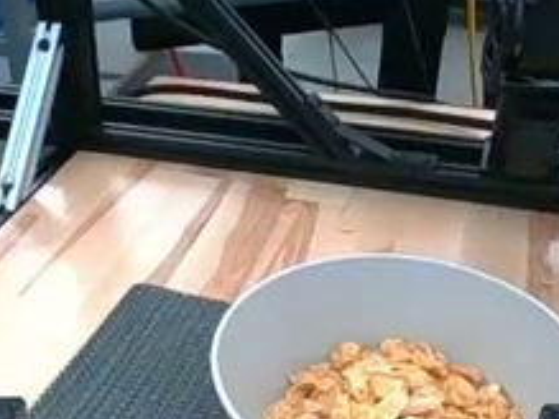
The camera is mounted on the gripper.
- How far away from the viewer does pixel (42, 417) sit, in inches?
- ~16.8in.
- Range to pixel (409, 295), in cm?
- ~45.2cm.
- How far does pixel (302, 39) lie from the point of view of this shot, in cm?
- ~104.1cm.
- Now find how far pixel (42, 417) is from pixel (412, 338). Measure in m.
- ~0.204m.
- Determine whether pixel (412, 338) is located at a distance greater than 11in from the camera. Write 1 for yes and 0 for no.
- 1
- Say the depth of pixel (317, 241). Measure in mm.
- ~598mm.
